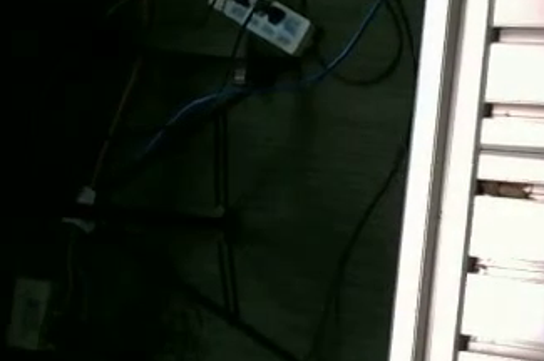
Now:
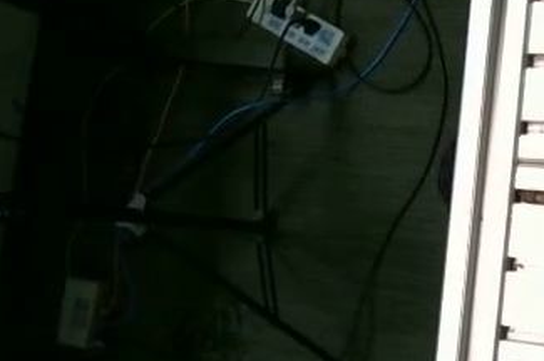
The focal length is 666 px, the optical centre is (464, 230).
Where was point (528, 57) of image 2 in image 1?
[493, 31]
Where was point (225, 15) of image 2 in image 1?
[185, 2]
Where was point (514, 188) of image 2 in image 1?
[476, 178]
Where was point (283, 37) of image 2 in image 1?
[246, 25]
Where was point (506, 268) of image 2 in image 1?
[467, 269]
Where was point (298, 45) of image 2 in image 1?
[262, 34]
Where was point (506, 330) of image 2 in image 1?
[467, 339]
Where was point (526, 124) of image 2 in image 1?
[490, 106]
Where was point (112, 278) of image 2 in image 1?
[65, 277]
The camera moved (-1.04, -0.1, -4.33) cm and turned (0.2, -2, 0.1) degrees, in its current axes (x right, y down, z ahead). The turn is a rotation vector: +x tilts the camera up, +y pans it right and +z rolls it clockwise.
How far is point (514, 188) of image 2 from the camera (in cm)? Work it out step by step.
Match in image 1: (476, 178)
Lens distortion: small
Corrected for the turn = (476, 178) rotated by (-0.2, 2, -0.1) degrees = (499, 180)
Disparity in x = 499 - 514 = -15 px
Pixels from centre = 499 - 464 = 35 px
Depth = (focal length * move right - pixels from centre * move ahead) / disparity = (666 * (-1.04) - 35 * (-4.33)) / (-15) = (-692.64 - (-151.55)) / (-15) = -541.09 / (-15) = 36.1 cm
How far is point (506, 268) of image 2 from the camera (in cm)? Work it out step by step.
Match in image 1: (467, 269)
Lens distortion: small
Corrected for the turn = (467, 269) rotated by (-0.2, 2, -0.1) degrees = (490, 271)
Disparity in x = 490 - 506 = -16 px
Pixels from centre = 490 - 464 = 26 px
Depth = (focal length * move right - pixels from centre * move ahead) / disparity = (666 * (-1.04) - 26 * (-4.33)) / (-16) = (-692.64 - (-112.58)) / (-16) = -580.06 / (-16) = 36.3 cm
